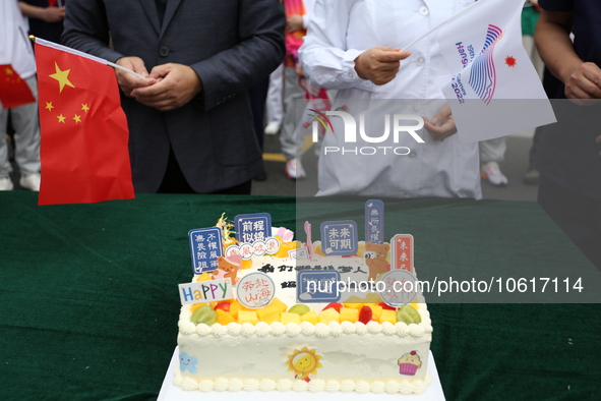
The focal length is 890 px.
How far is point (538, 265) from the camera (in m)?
1.872
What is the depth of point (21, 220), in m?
2.094
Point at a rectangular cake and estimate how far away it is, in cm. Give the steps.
Pixel: (304, 332)
Edges: (180, 332), (430, 332)
Span in pixels = 430 - 180 = 250 px
Physical span ≈ 42.4 cm
Distance = focal length · physical span / span in pixels = 890 · 42.4 / 250 = 150.9 cm
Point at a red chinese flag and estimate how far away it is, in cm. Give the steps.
Pixel: (80, 128)
Edges: (64, 47), (93, 202)
Span in pixels = √((93 - 64)² + (202 - 47)²) = 158 px
Physical span ≈ 30.9 cm
Distance = focal length · physical span / span in pixels = 890 · 30.9 / 158 = 174.1 cm
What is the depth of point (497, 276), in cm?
183.3
